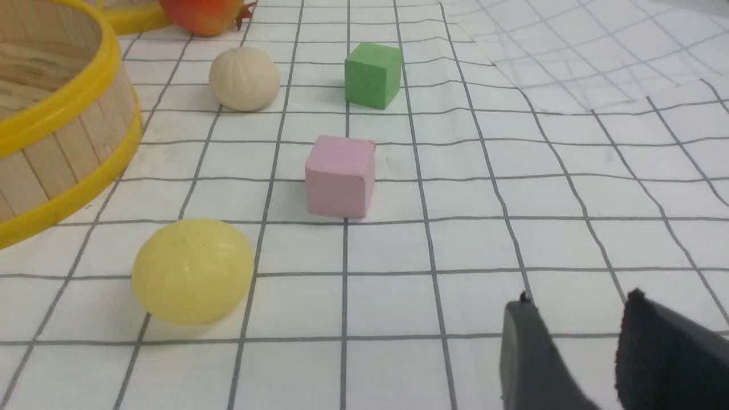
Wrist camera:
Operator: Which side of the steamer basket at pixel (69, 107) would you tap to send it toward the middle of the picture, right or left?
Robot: left
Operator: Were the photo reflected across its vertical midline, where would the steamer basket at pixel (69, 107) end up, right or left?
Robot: right
